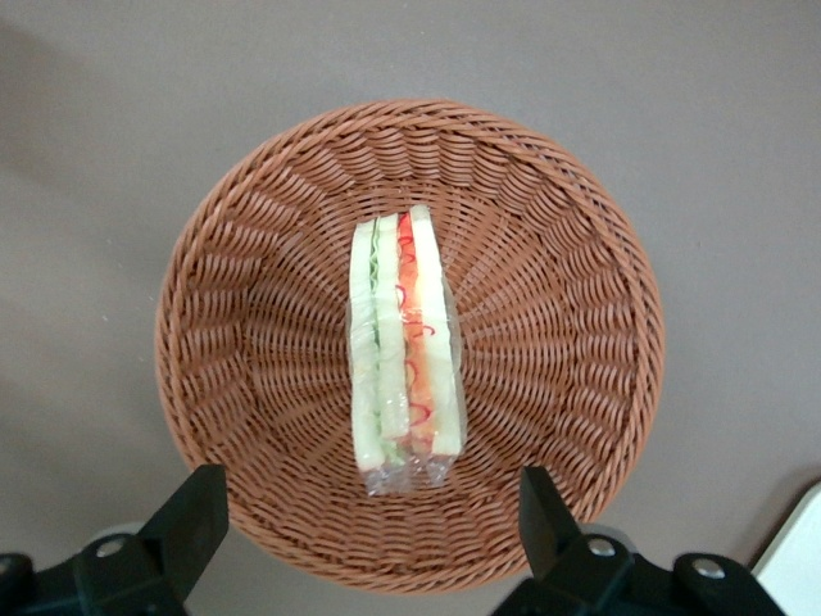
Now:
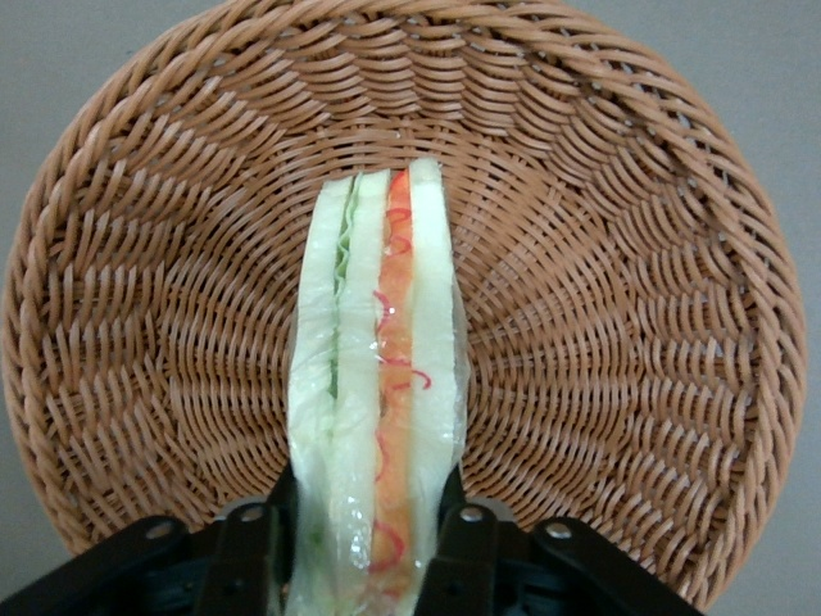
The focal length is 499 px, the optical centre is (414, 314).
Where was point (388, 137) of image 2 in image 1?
[393, 193]
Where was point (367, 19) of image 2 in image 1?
[380, 129]
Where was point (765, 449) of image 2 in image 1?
[645, 368]
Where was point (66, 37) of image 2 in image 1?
[175, 144]
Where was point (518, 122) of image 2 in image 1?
[475, 178]
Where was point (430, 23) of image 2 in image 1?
[417, 129]
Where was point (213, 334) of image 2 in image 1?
[283, 332]
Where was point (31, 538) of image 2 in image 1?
[151, 497]
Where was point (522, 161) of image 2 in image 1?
[481, 201]
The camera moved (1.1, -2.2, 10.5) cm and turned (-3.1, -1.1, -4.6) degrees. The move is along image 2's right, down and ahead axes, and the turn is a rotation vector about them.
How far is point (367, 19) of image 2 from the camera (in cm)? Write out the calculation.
In image 1: (380, 129)
Lens distortion: small
With the camera's turn undone = (380, 129) rotated by (3.1, 1.1, 4.6) degrees = (405, 96)
Parallax in y = 96 - 19 = 77 px
Pixels from centre = 96 - 314 = -218 px
Depth = (focal length * move down - pixels from centre * move ahead) / parallax = (499 * (-2.2) - (-218) * 10.5) / 77 = (-1097.8 - (-2289)) / 77 = 1191.2 / 77 = 15.5 cm
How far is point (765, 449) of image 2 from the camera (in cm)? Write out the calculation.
In image 1: (645, 368)
Lens distortion: small
With the camera's turn undone = (645, 368) rotated by (3.1, 1.1, 4.6) degrees = (651, 360)
Parallax in x = 651 - 765 = -114 px
Pixels from centre = 651 - 414 = 237 px
Depth = (focal length * move right - pixels from centre * move ahead) / parallax = (499 * 1.1 - 237 * 10.5) / (-114) = (548.9 - 2488.5) / (-114) = -1939.6 / (-114) = 17.0 cm
